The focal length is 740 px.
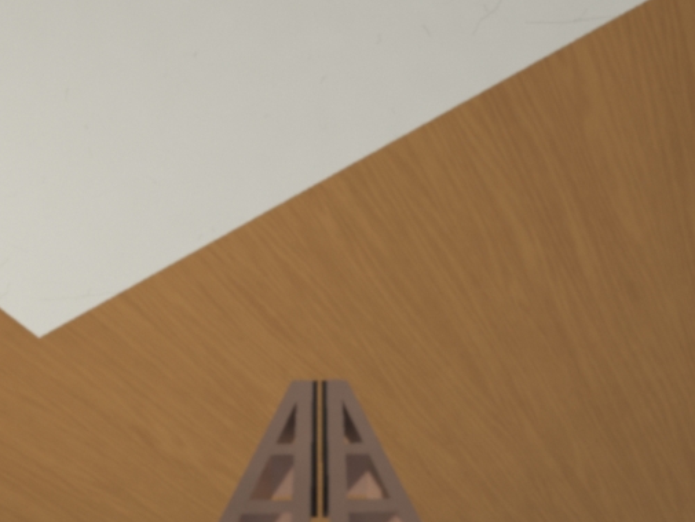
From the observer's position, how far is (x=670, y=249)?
55.69 inches

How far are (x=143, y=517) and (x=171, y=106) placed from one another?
1531mm

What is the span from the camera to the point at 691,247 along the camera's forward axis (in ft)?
4.650

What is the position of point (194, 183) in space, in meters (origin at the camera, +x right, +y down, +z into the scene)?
(-0.094, -0.047, 0.456)

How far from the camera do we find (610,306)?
1492mm

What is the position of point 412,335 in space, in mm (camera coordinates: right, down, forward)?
(128, 148, 1466)

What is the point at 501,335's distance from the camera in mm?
1502

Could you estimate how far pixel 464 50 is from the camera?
1.394 ft

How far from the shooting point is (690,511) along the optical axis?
2.081 metres

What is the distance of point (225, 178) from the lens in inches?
17.99

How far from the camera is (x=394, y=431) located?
1.657 meters

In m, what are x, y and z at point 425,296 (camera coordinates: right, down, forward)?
(0.149, 0.068, 1.404)

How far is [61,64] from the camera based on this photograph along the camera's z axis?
1.306ft

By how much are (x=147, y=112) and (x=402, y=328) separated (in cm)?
107.3
